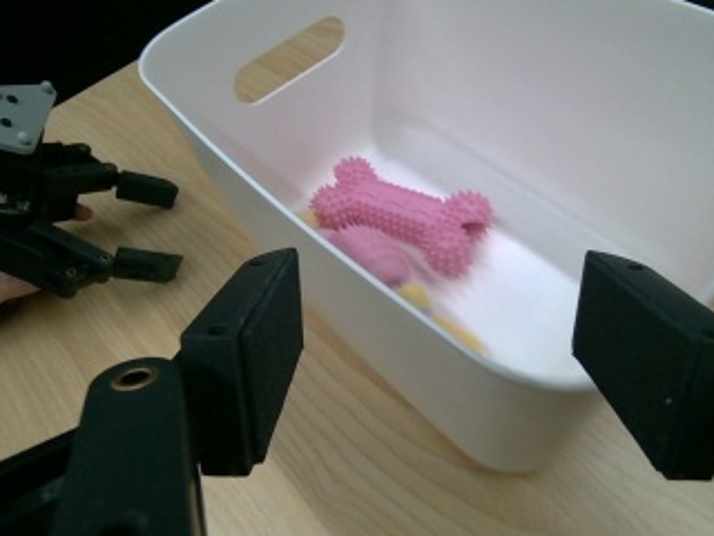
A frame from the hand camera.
Query: Now find how far pixel (556,197) is from pixel (659,150). Answer in centimetres. No need to be exact. Spell it out.
Result: eight centimetres
Query: Compute the depth of pixel (474,85) in camera coordinates. Answer in centimetres. No need to be exact. Spell it out.
Result: thirty-one centimetres
Query: which of pixel (358,182) and pixel (659,150) does the camera see from farther away
Result: pixel (358,182)
Query: does the camera sit more than 53 centimetres from pixel (520,483)
Result: no
Query: Could you check if pixel (219,115) is closer to the camera than 70 centimetres?
Result: yes
Query: closest to cam between pixel (556,197) and pixel (346,465)?
Result: pixel (346,465)
Query: Straight-line distance, pixel (520,483) to pixel (346,465)? Answer in centimetres. No need to be exact. Spell it out.
Result: nine centimetres
